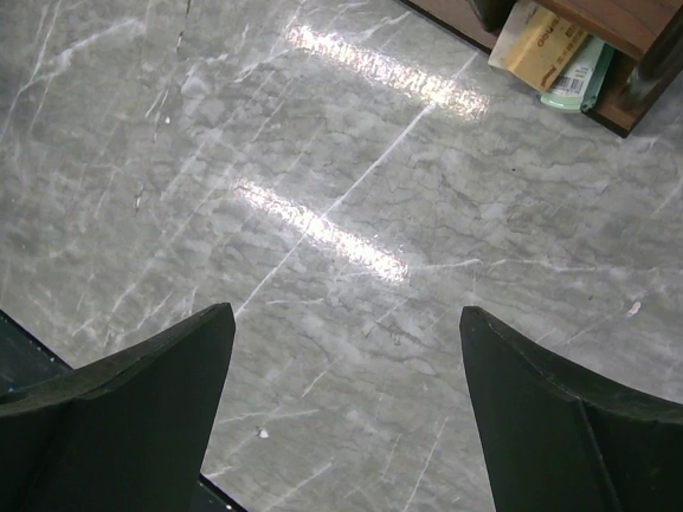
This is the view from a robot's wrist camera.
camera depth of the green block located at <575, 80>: 20.2 centimetres.
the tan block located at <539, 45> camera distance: 19.2 centimetres.
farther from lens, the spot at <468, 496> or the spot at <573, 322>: The spot at <468, 496>.
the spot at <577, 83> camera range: 20.2 centimetres.
